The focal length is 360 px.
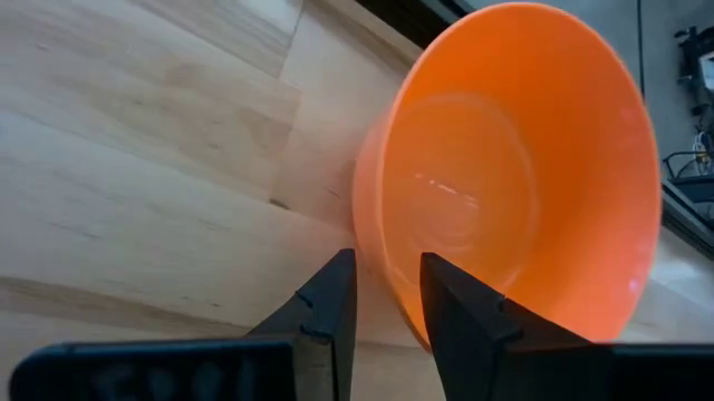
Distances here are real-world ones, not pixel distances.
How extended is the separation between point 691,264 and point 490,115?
0.321m

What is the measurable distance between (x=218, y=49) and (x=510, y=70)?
0.106m

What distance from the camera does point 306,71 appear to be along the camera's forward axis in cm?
13.5

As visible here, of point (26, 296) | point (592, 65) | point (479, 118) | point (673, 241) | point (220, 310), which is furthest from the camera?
point (673, 241)

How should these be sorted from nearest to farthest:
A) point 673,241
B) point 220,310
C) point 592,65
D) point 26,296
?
1. point 26,296
2. point 220,310
3. point 592,65
4. point 673,241

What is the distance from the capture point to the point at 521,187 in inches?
6.44

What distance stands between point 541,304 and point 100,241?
0.153 meters

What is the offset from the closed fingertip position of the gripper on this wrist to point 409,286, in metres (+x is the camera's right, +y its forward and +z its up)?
(0.009, 0.029, -0.013)

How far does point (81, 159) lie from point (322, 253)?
74 mm

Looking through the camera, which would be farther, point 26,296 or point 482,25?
point 482,25

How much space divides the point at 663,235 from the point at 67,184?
0.399 metres

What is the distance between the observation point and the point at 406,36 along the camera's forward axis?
0.541 feet

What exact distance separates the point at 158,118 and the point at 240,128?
2.4 centimetres

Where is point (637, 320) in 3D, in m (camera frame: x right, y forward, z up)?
(0.200, 0.257, -0.084)

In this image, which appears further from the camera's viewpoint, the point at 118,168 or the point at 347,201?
the point at 347,201

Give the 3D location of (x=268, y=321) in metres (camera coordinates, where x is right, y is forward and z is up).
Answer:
(-0.017, 0.065, -0.021)

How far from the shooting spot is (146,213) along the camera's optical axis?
0.327 ft

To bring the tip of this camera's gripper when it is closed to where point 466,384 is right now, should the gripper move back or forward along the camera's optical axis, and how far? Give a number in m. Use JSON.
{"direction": "back", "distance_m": 0.037}

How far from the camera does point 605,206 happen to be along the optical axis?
14.5 cm

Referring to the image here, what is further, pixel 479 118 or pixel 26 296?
pixel 479 118

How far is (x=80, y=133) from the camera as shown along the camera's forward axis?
0.309 ft

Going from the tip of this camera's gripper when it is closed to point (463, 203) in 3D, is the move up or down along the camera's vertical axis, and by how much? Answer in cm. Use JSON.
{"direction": "up", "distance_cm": 1.9}

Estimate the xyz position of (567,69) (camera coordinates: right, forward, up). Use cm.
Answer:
(7.6, 13.2, 4.9)

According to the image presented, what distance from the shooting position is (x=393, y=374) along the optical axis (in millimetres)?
136

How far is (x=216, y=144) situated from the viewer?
113 millimetres

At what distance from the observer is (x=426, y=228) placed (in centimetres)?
14.5

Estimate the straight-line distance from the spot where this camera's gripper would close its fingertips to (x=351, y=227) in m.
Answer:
0.030
